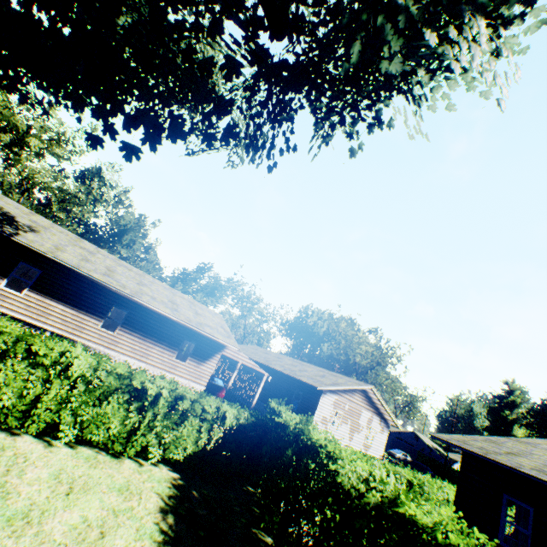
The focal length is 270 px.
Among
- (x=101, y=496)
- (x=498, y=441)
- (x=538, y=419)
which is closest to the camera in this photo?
(x=101, y=496)

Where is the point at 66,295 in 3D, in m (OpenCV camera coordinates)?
(-11.86, 1.25, 15.65)

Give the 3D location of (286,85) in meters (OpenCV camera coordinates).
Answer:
(0.37, -5.22, 7.61)

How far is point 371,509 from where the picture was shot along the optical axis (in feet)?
16.3

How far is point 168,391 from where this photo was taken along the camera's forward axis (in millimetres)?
8820

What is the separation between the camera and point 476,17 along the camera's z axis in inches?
246

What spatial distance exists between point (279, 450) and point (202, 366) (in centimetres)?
1175

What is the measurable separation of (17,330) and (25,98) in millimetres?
6385

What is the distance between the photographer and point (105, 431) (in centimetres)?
753

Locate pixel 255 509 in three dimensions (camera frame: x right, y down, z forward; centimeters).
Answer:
(-55, 742, 859)

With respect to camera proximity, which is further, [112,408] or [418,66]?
[112,408]

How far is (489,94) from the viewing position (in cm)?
754

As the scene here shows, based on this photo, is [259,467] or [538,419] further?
[538,419]

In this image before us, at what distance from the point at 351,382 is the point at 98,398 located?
21.9 metres

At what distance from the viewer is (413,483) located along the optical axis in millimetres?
15461

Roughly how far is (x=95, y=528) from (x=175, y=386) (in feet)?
12.4

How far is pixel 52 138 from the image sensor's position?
27000 millimetres

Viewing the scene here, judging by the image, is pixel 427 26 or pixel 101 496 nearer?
pixel 427 26

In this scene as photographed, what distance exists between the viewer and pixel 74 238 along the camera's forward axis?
1945 centimetres

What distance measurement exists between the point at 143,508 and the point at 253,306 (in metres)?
58.1

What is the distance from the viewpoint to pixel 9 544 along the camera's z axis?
4156 mm

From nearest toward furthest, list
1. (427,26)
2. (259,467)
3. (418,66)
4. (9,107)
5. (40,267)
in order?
(427,26) → (418,66) → (259,467) → (40,267) → (9,107)

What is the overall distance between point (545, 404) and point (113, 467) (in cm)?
6854
